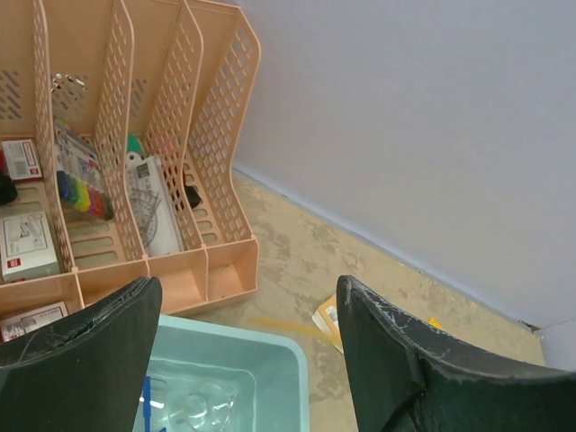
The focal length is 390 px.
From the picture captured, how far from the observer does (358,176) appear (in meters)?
0.711

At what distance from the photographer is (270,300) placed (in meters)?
0.625

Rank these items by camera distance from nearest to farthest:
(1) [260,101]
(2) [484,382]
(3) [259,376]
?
1. (2) [484,382]
2. (3) [259,376]
3. (1) [260,101]

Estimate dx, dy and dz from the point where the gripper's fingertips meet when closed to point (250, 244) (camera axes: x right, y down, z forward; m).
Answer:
(-0.040, 0.015, 0.415)

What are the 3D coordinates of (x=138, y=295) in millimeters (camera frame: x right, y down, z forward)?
(-47, 25, 118)

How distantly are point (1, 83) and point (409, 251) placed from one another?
0.758 m

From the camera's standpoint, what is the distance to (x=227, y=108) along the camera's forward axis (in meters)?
0.569

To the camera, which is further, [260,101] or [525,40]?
[260,101]

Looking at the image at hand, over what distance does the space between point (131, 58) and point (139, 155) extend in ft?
0.738

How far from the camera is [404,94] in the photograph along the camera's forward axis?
1.895ft

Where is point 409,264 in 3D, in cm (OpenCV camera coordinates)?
(25.7, 10.3, 83.9)

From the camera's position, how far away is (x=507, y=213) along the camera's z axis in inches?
27.81

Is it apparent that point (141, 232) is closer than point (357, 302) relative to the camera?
No

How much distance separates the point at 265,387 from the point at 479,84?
1.624ft

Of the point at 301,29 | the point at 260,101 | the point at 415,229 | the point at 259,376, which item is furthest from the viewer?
the point at 415,229

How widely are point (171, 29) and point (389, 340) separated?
50.7 cm

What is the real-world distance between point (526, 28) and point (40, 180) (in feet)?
2.198

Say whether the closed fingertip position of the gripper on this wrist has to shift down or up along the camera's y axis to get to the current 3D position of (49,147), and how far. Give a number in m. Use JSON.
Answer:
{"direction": "up", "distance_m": 0.109}

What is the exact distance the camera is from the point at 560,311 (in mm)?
886

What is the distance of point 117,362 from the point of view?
102 millimetres

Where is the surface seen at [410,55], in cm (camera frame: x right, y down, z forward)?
(16.6, -21.8, 53.3)

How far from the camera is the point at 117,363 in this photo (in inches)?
4.01

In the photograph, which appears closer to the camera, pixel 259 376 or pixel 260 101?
pixel 259 376

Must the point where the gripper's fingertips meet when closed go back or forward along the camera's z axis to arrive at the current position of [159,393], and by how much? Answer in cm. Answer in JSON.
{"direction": "forward", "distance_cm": 31.9}

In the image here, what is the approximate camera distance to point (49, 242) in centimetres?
43.5

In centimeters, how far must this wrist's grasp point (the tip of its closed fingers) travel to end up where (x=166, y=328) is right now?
27.1

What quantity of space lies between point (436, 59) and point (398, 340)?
1.755 ft
